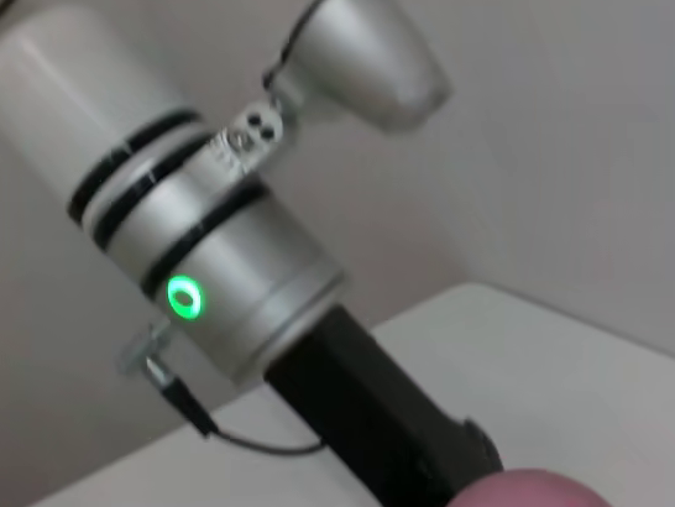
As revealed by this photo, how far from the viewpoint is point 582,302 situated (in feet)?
2.166

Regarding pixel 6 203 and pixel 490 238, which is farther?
pixel 6 203

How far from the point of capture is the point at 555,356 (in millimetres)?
649

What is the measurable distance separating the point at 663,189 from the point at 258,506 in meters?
0.379

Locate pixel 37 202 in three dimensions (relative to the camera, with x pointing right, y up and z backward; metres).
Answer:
(-0.407, 0.070, -1.039)

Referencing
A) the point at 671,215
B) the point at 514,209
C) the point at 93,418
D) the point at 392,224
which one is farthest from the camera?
the point at 93,418

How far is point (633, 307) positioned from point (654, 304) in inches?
1.04

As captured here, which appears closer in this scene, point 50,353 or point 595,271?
point 595,271

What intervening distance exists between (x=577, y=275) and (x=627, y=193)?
0.390ft

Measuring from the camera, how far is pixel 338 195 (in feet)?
3.293

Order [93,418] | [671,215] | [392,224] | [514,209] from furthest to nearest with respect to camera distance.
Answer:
[93,418], [392,224], [514,209], [671,215]

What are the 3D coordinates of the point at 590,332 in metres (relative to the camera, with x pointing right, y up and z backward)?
(0.225, -0.070, -0.664)

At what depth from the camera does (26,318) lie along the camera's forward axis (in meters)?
1.125

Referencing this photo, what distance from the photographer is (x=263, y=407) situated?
72.1 cm

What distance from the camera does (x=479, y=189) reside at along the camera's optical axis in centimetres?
72.1

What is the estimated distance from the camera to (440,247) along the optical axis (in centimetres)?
83.9

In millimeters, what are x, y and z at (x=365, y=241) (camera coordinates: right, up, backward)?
(37, 15, -982)

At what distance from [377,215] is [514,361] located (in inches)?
12.70

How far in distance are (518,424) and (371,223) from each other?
1.377 ft

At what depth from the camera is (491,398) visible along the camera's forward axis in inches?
24.40

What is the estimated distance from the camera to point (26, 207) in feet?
3.418

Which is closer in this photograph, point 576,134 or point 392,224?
point 576,134

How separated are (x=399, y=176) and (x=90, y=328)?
56.4 cm
